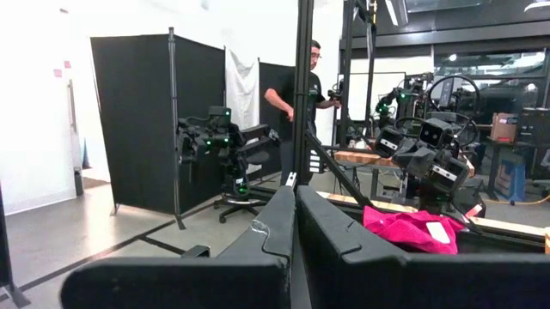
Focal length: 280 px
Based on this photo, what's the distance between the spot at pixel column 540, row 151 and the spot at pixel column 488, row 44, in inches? About 64.7 in, straight-line.
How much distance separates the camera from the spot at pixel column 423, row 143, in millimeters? I'd say 569 mm.
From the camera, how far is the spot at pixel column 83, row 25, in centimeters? Roughly 317.2 cm.
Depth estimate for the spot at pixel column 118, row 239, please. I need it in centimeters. I'd estimate 244.5 cm.
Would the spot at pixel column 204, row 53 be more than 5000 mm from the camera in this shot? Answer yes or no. No.
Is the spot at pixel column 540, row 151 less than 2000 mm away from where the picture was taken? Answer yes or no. No.
